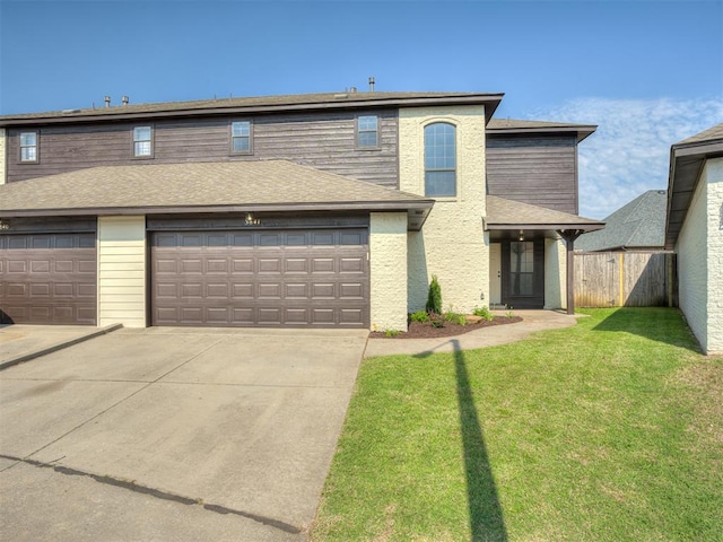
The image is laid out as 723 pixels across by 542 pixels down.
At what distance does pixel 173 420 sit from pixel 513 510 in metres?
3.69

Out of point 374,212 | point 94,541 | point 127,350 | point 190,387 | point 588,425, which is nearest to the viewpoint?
point 94,541

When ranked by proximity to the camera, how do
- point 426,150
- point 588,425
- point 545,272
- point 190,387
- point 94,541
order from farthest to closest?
1. point 545,272
2. point 426,150
3. point 190,387
4. point 588,425
5. point 94,541

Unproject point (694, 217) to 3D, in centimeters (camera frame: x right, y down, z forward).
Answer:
(691, -111, 790)

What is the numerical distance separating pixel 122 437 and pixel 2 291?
8919mm

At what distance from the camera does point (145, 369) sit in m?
6.20

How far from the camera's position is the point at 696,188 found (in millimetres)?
7578

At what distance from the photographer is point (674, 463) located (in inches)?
132

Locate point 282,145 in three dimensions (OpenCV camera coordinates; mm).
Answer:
(-2408, -3863, 11664)

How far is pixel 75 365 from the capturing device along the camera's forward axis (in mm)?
6500

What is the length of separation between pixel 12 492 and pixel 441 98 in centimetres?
1156

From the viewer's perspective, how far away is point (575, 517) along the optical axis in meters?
2.72

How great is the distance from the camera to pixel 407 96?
1100cm

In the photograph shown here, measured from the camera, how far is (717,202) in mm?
5988

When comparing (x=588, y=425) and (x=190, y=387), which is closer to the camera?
(x=588, y=425)

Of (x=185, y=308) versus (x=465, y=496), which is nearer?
(x=465, y=496)

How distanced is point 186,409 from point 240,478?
1.80 meters

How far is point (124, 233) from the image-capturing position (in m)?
9.51

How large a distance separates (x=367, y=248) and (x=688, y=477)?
6.79m

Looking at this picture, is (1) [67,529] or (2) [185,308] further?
(2) [185,308]

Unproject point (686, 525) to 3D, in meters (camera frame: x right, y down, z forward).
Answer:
(2.27, 1.78, 2.65)

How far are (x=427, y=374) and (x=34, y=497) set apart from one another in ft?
14.8

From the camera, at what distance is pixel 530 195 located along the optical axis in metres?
13.6
